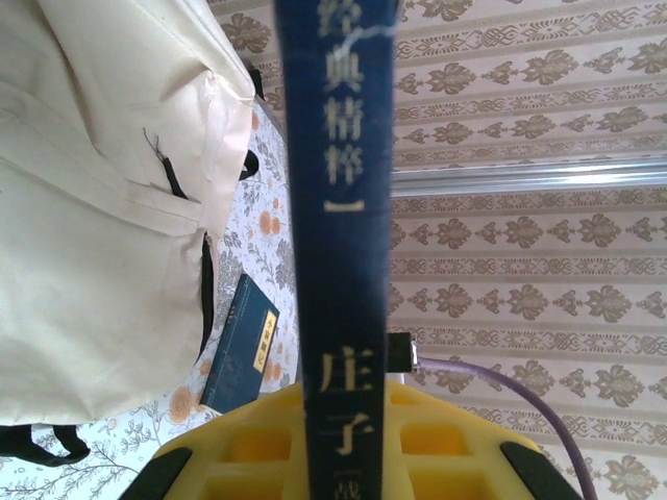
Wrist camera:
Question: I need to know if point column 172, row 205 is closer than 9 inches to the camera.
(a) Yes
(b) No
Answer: (b)

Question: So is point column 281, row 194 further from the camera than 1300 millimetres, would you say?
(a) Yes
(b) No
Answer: (b)

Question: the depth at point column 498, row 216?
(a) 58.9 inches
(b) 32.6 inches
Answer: (b)

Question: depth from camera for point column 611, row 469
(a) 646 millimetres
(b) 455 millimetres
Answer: (a)

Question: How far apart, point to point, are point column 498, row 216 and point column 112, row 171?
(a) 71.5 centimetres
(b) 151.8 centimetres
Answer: (a)

